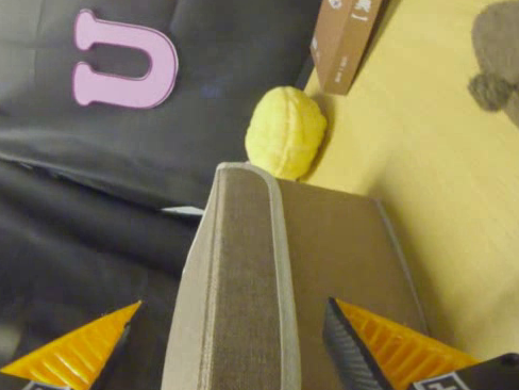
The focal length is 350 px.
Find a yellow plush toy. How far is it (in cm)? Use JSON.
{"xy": [287, 128], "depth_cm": 50.6}
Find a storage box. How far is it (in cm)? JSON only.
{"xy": [297, 245], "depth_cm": 25.5}
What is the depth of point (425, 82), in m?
0.317
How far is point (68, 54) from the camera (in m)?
0.842
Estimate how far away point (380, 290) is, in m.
0.244
